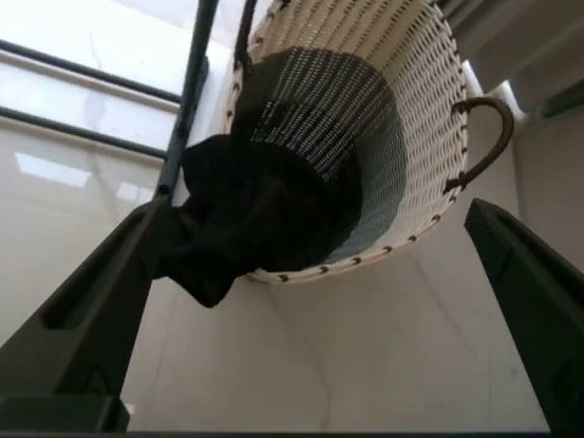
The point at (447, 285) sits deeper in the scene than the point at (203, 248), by 60.0 centimetres.
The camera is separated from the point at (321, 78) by 72.8 centimetres.
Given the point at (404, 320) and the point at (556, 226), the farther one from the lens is the point at (556, 226).
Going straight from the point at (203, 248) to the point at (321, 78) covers 46.5 centimetres.
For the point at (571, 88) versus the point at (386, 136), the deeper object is the point at (571, 88).
